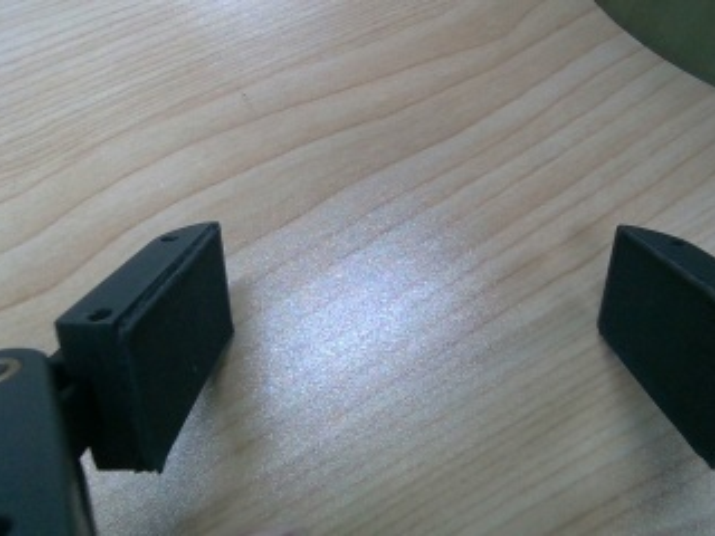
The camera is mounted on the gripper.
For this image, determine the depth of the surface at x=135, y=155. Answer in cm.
12.5
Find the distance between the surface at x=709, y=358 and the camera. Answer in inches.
2.5
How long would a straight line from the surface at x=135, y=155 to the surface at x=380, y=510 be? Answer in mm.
101
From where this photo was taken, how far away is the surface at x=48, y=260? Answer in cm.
11.4
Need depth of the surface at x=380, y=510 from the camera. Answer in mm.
90
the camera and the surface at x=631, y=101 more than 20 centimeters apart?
no
